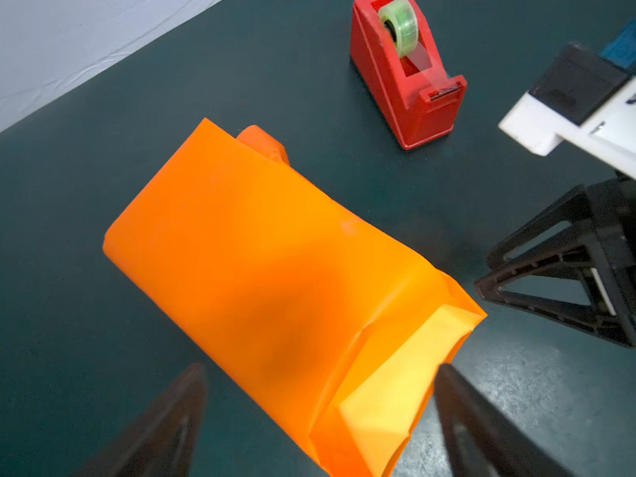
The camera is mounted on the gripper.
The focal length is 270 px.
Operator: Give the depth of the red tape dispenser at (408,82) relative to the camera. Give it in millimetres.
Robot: 259 millimetres.
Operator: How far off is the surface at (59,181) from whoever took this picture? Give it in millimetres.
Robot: 321 millimetres.
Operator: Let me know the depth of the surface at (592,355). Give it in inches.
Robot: 9.2 inches.
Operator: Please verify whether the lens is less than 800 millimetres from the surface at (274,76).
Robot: Yes.
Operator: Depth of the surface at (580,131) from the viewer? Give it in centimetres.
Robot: 11.6 centimetres.
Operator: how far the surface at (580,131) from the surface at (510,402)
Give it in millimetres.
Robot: 213 millimetres.
